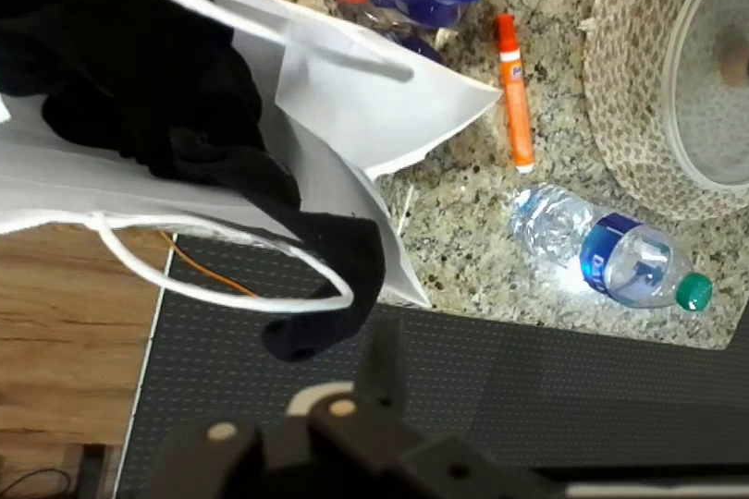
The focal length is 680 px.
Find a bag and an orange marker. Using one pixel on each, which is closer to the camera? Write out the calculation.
Bag: pixel (6, 195), depth ≈ 25.3 cm
Orange marker: pixel (509, 44), depth ≈ 53.6 cm
Compare the depths: 25.3 < 53.6
Answer: bag
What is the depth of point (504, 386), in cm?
200.0
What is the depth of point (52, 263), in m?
1.333
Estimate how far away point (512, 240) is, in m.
0.624
